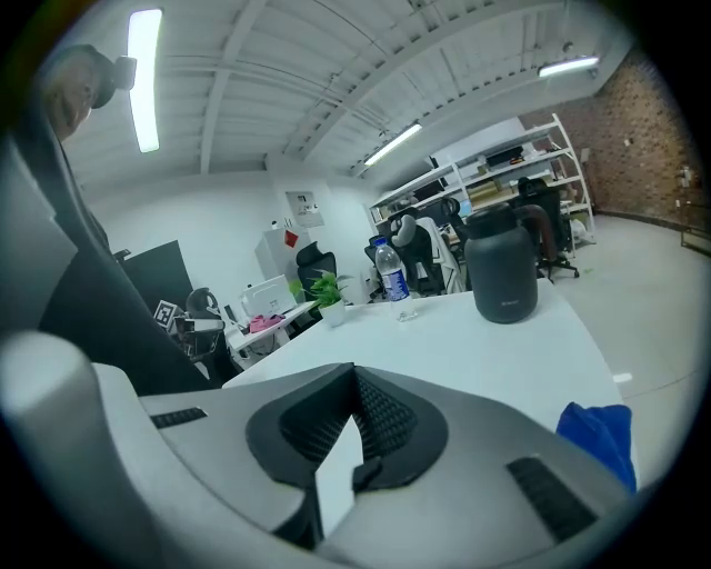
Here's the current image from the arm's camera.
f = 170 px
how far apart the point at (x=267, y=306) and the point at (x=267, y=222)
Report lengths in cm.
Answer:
161.9 cm
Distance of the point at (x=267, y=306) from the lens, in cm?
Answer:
106.0 cm
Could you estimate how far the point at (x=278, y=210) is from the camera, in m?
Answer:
2.302 m
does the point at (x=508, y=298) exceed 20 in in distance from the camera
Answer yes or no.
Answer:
no
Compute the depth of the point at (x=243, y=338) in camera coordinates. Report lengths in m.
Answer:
0.889 m
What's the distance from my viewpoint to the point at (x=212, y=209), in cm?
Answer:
170.0 cm
